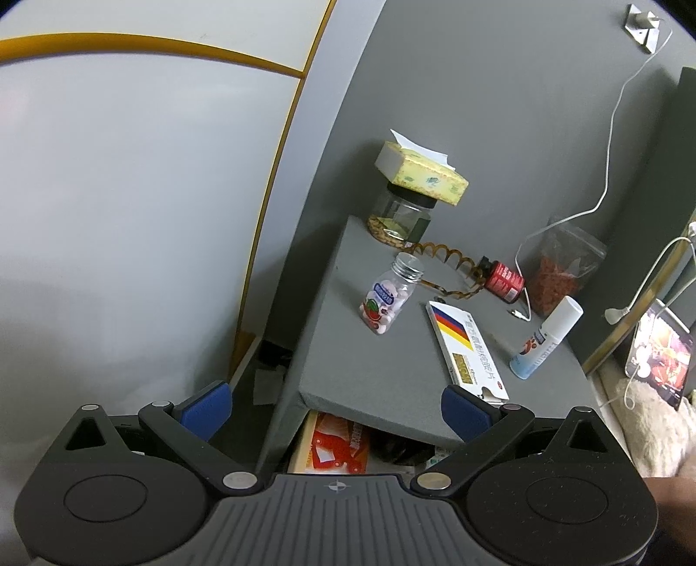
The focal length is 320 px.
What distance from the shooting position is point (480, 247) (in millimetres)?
678

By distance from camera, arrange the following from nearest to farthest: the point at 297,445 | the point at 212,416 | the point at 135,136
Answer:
1. the point at 212,416
2. the point at 135,136
3. the point at 297,445

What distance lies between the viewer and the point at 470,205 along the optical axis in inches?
24.82

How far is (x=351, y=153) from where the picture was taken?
597 millimetres

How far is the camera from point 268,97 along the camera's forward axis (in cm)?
31.4

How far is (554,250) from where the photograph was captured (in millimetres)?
630

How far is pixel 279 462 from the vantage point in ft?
1.224

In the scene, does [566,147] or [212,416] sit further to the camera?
[566,147]

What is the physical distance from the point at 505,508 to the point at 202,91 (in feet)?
0.979

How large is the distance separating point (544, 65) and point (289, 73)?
1.759 feet

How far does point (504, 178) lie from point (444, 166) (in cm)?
16.1

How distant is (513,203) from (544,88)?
27.8 cm

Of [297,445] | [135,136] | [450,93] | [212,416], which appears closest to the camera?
[212,416]

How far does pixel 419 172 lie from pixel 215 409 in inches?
19.33

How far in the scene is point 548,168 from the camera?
0.553 metres

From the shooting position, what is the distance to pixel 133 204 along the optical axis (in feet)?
0.634

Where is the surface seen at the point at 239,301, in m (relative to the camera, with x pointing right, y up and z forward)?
(-0.193, 0.011, 0.584)

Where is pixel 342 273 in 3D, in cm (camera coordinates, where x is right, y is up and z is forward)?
(-0.1, 4.7, 45.5)

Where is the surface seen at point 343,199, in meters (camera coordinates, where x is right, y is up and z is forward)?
(0.001, 0.227, 0.657)

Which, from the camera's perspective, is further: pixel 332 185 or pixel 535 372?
pixel 332 185

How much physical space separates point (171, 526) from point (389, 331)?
365 millimetres

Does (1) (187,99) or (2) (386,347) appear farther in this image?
(2) (386,347)

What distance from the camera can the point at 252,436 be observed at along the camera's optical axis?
2.580ft
